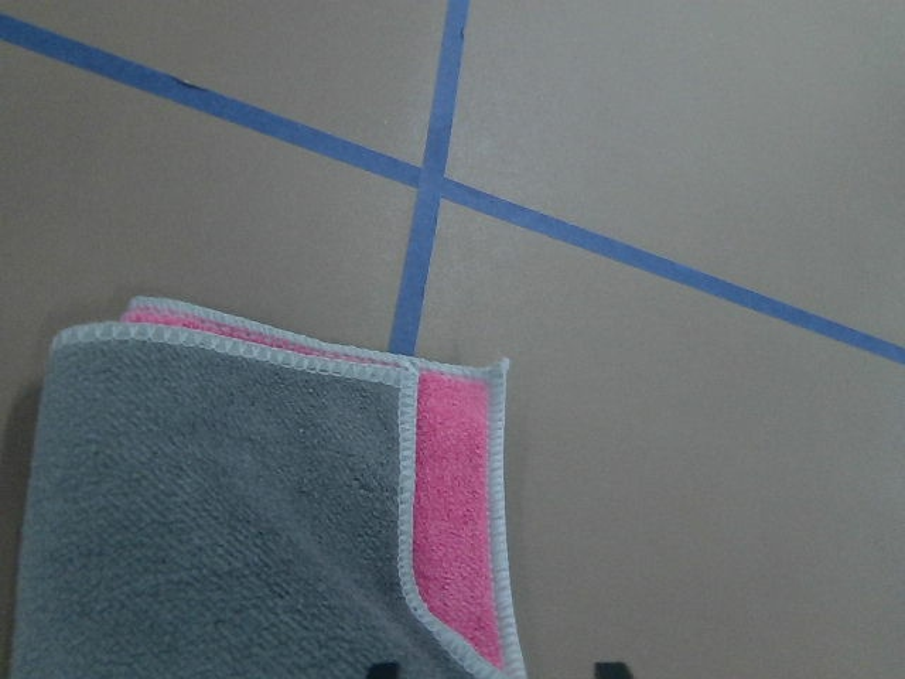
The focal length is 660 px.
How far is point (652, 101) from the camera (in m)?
0.338
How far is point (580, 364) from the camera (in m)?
0.271
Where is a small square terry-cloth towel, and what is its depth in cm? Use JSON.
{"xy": [212, 522], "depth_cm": 17.6}
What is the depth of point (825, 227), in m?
0.363
